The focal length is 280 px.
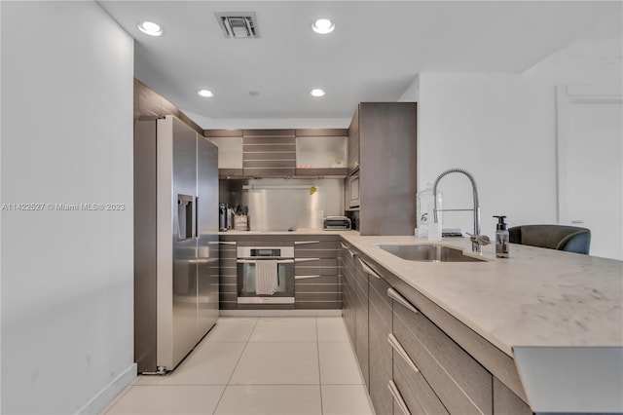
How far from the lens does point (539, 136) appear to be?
265cm

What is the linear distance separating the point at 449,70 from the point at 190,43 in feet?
7.20

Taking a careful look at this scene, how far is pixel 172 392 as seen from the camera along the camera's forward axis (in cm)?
184

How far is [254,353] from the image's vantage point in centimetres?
234

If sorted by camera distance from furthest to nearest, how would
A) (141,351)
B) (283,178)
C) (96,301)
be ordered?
(283,178)
(141,351)
(96,301)

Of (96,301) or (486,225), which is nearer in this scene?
(96,301)

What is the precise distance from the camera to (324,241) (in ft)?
10.5

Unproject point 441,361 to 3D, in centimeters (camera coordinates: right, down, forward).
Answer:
(34, 40, 74)

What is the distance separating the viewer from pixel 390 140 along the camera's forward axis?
2721 millimetres

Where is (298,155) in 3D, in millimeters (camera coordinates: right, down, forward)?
(-170, -673, 3674)

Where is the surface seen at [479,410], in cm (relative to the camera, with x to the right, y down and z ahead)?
(34, 41, 58)

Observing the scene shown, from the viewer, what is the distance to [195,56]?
2.30 meters

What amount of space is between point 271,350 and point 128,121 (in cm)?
207

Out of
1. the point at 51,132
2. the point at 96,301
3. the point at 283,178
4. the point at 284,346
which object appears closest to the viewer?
the point at 51,132

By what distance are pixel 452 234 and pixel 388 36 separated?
1.63 meters

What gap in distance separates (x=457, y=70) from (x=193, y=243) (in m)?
2.78

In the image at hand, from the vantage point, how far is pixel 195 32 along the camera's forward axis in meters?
1.98

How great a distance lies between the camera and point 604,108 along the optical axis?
2.71m

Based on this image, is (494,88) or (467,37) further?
(494,88)

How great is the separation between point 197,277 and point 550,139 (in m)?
3.45

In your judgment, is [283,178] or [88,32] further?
[283,178]

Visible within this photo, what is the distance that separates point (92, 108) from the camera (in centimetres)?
167

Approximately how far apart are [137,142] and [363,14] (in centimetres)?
177
